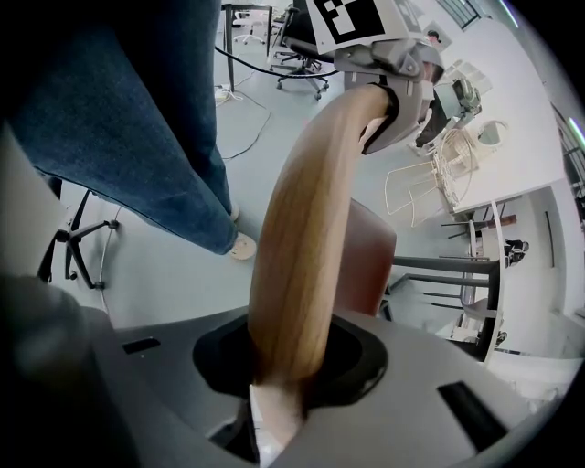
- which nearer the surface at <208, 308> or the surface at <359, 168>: surface at <208, 308>
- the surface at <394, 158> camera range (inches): 45.7
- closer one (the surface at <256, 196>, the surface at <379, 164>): surface at <256, 196>
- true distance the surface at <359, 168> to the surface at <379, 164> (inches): 12.0
